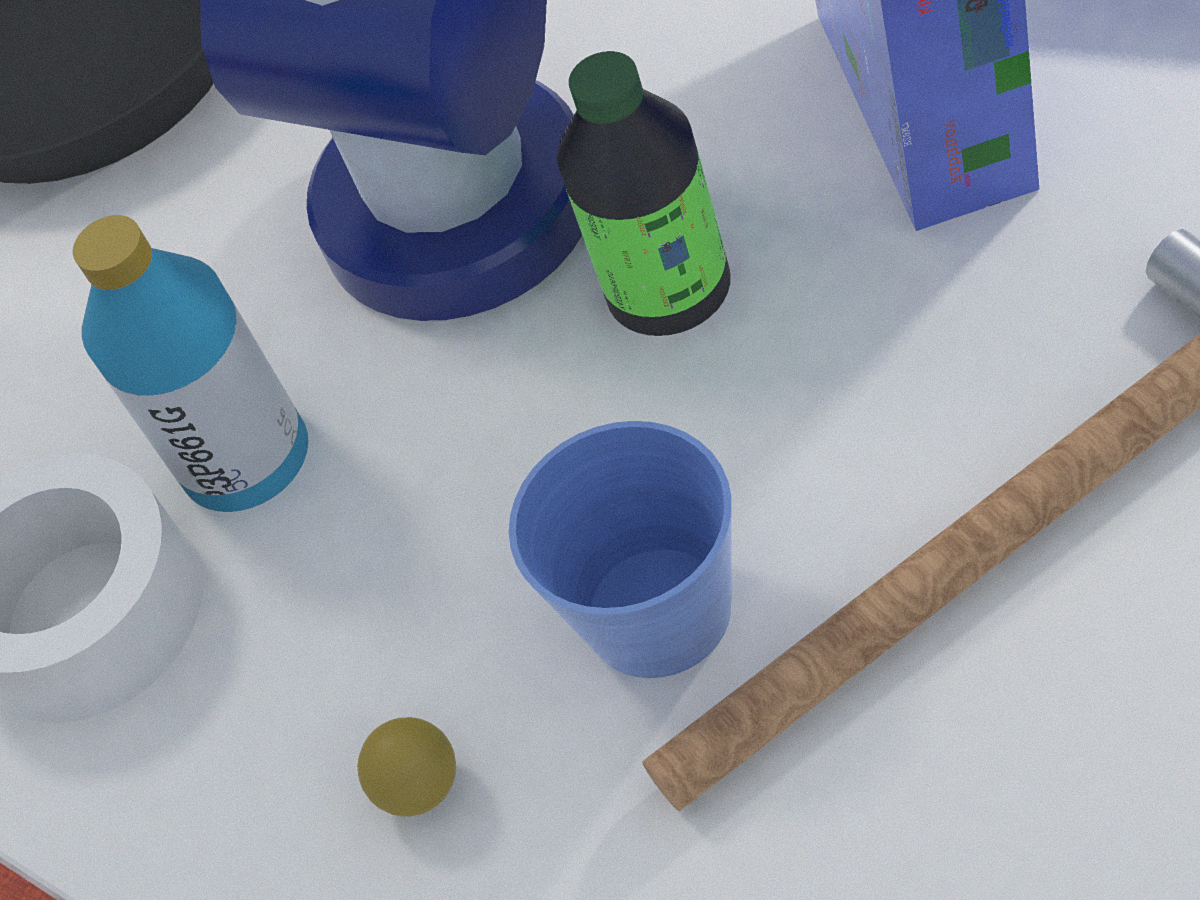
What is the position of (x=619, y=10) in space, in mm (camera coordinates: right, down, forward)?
(10, -235, 1108)

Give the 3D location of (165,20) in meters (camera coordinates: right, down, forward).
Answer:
(-0.248, -0.245, 1.181)

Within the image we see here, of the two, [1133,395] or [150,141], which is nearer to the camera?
[1133,395]

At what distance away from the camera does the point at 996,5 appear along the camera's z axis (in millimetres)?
875

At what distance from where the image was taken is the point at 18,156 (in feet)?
3.548

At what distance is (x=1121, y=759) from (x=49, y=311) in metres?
0.591

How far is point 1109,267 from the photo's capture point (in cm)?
94.2

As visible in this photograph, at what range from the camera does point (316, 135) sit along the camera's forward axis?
3.628 ft

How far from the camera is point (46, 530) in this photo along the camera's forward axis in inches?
38.07

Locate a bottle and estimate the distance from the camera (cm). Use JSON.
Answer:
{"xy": [641, 200], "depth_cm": 89.9}

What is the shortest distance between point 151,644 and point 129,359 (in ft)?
0.424

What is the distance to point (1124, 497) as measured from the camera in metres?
0.873

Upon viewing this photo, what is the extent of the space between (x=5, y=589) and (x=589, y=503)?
289 mm

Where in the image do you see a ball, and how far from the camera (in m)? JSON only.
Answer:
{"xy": [406, 766], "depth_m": 0.834}

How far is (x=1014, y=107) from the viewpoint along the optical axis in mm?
927

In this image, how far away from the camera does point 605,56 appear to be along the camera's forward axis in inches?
34.87

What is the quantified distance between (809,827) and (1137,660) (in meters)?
0.148

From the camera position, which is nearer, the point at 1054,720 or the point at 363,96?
the point at 1054,720

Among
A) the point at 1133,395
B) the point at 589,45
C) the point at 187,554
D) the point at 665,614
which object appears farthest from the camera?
the point at 589,45
